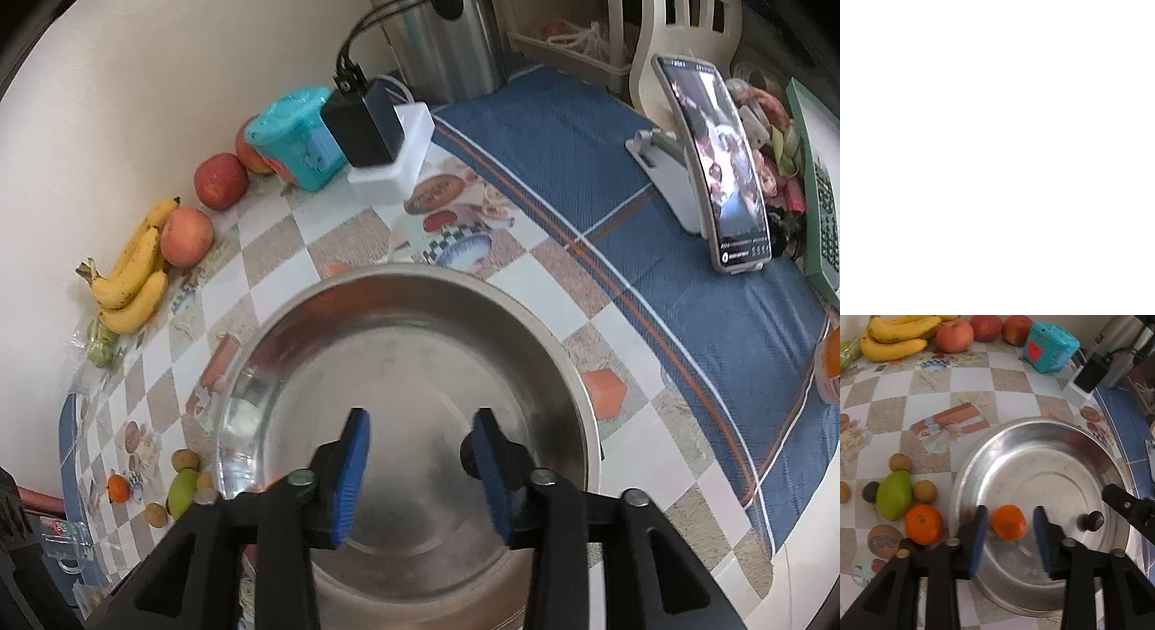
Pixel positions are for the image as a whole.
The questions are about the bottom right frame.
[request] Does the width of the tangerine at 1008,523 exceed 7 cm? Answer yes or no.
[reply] no
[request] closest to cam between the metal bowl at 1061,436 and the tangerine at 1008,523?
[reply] the tangerine
